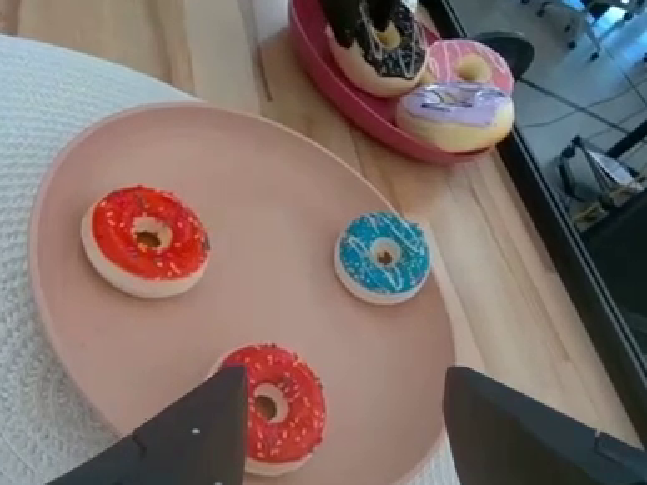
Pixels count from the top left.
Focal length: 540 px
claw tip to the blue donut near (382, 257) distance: 17 cm
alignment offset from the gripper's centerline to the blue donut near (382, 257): 3 cm right, then 2 cm down
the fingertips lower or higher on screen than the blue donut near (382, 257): lower
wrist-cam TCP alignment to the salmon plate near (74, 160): 10 cm left, then 3 cm up
